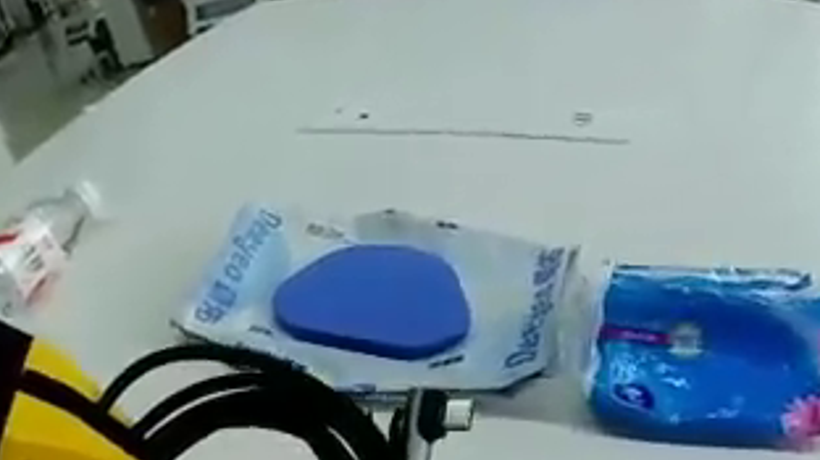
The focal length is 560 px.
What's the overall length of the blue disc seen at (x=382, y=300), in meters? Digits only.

0.107

